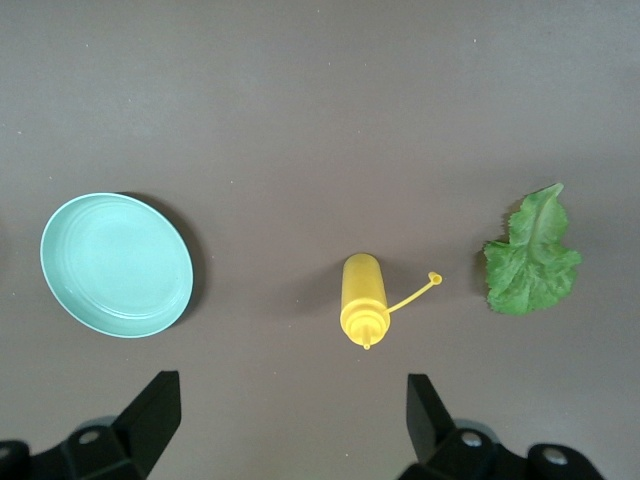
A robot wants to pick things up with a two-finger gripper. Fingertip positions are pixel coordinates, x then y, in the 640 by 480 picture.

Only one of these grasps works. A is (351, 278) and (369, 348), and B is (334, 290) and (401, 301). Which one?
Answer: A

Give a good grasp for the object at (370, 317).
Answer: [[330, 316], [399, 310]]

